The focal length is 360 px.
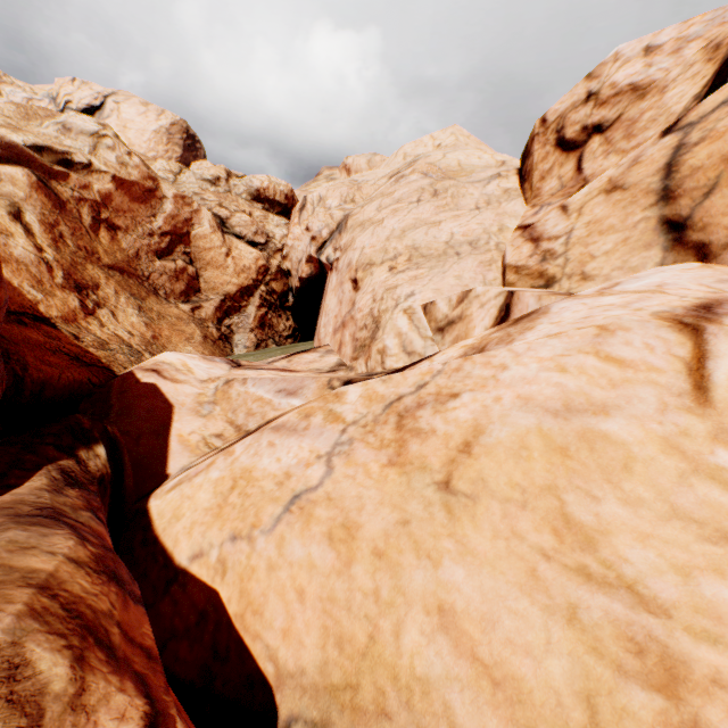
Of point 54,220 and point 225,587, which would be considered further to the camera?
point 54,220

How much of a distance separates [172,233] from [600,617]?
1945cm

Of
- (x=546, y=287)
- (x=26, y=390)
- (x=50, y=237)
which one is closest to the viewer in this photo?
(x=546, y=287)

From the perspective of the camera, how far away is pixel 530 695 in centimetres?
275

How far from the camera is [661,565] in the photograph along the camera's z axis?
2.95m

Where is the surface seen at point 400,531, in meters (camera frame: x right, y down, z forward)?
(0.39, 1.76, 3.82)

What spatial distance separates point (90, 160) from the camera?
14.0 metres

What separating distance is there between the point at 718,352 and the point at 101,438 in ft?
25.7

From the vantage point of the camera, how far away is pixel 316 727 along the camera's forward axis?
321 centimetres

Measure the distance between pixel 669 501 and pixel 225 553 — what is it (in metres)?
4.77

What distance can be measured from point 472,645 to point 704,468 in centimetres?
260

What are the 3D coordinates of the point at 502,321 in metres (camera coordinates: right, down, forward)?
(2.83, -0.87, 7.45)

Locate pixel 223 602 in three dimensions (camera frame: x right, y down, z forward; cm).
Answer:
(-163, 276, 422)

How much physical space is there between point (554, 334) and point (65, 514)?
5965 mm

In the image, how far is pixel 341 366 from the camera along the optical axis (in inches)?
449

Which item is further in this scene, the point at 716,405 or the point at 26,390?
the point at 26,390

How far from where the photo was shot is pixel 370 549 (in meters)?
3.85

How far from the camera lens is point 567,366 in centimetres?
433

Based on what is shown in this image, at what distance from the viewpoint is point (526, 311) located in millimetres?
7066

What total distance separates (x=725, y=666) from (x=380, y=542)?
2.67m

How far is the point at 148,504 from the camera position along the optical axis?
588cm

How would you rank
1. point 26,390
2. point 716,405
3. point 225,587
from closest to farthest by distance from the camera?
1. point 716,405
2. point 225,587
3. point 26,390

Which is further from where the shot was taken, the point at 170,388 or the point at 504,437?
the point at 170,388
